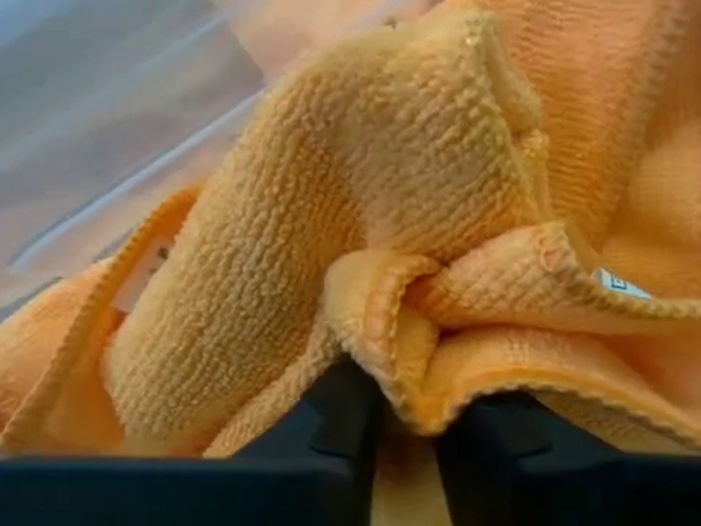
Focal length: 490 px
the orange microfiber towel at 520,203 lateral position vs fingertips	Right 0.019 metres
